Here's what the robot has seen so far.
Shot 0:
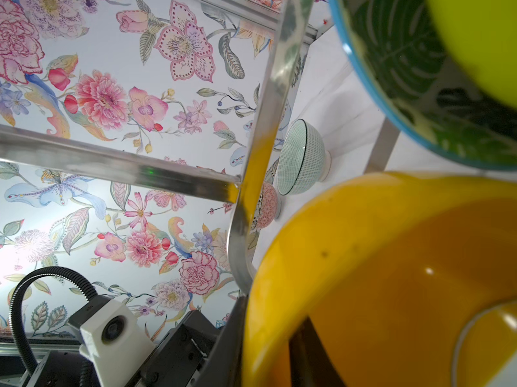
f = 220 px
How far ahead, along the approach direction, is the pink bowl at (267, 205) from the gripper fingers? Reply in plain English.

341 mm.

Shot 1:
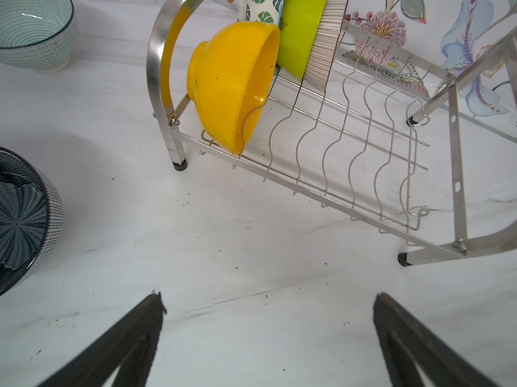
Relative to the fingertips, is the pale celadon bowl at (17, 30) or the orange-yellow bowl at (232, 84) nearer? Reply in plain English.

Go with the orange-yellow bowl.

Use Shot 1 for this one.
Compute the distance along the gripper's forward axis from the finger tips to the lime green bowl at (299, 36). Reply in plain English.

Estimated 199 mm.

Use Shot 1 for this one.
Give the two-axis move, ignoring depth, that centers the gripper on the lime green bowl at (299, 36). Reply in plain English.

Adjust 38 mm right and 114 mm up.

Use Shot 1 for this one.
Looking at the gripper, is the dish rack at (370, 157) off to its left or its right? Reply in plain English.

The dish rack at (370, 157)? right.

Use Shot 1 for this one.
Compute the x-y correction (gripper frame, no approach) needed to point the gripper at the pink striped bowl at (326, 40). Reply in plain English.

64 mm right and 109 mm up in the gripper's frame.

